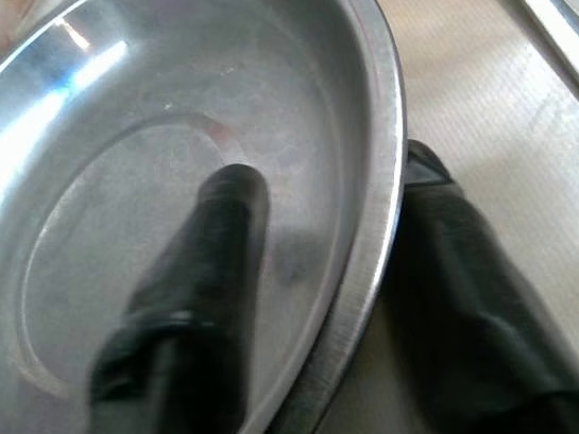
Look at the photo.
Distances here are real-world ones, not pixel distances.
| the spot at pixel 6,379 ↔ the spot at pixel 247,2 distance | 14 centimeters |
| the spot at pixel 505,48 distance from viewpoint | 10 centimeters |
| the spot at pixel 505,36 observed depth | 10 centimeters |
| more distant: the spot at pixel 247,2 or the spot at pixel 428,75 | the spot at pixel 247,2 |
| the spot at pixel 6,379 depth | 14 centimeters |
